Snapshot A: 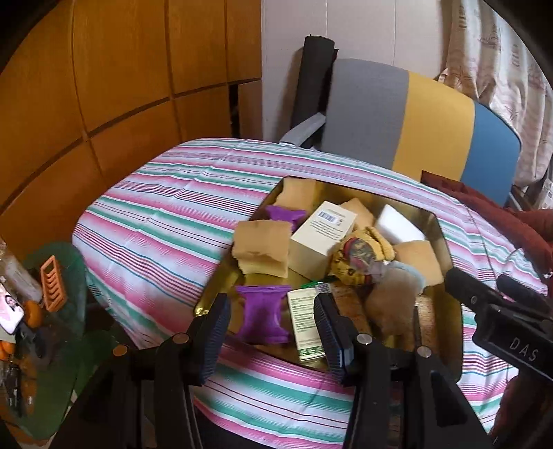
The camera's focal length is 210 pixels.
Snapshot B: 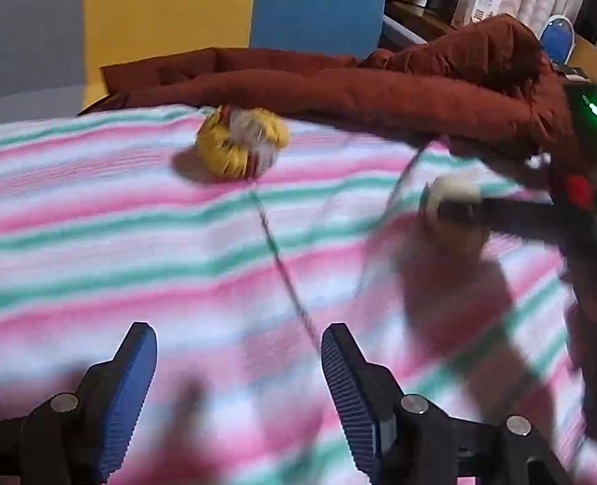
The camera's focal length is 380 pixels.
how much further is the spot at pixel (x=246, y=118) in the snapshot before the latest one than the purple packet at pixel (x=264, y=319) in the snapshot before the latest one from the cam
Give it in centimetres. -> 91.3cm.
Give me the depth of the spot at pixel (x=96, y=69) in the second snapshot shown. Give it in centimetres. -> 66.2cm.
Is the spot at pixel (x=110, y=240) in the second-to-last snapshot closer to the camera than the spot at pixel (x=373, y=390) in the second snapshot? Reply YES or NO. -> NO.
